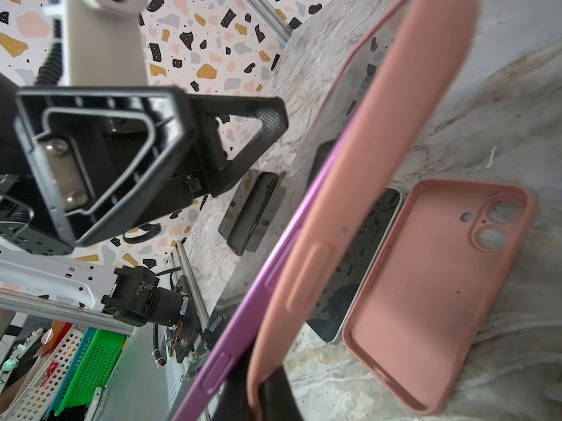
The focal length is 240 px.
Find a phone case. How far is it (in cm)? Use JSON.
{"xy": [440, 269], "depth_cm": 17.2}
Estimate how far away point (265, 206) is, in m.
0.40
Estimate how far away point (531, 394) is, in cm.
12.0
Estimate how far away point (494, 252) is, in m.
0.15
